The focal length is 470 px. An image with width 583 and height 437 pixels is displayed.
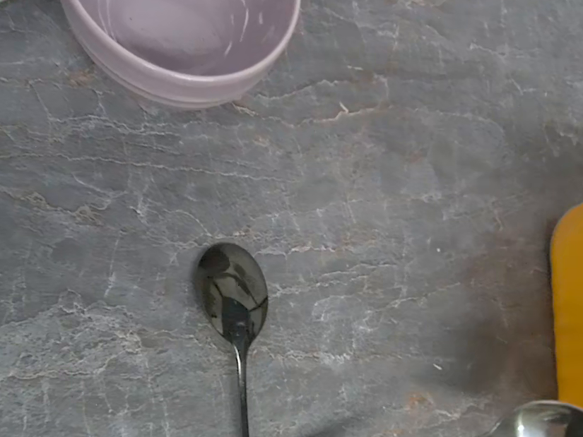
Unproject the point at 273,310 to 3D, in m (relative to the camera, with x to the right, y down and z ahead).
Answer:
(-0.011, 0.050, 0.265)

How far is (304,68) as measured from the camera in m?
0.321

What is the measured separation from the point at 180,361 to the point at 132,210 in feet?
0.261

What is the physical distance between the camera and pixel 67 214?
23.5cm

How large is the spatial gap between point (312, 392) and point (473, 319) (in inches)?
4.97

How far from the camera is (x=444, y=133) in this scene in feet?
1.165

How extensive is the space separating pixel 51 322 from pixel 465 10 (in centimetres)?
36.2

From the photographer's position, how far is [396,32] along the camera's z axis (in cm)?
36.2

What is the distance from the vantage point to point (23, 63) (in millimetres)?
247

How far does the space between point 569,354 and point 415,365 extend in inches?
4.30

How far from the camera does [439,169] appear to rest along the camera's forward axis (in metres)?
0.344

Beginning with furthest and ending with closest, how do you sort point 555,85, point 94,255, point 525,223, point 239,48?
point 555,85 > point 525,223 > point 239,48 > point 94,255

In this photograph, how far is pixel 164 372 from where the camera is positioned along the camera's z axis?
0.762 feet

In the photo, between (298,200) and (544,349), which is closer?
(298,200)

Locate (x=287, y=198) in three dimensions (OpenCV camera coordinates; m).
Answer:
(-0.004, -0.009, 0.289)

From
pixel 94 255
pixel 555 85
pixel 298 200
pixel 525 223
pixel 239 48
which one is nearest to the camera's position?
pixel 94 255

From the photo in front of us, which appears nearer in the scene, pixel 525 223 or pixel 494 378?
pixel 494 378

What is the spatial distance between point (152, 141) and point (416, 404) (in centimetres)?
21.3

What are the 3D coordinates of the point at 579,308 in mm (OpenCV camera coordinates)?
(184, 57, 320)

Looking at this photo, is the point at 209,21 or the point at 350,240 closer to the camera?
the point at 209,21

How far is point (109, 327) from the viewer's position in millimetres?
227

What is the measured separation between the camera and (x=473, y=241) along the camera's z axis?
339 millimetres

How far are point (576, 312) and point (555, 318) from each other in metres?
0.023
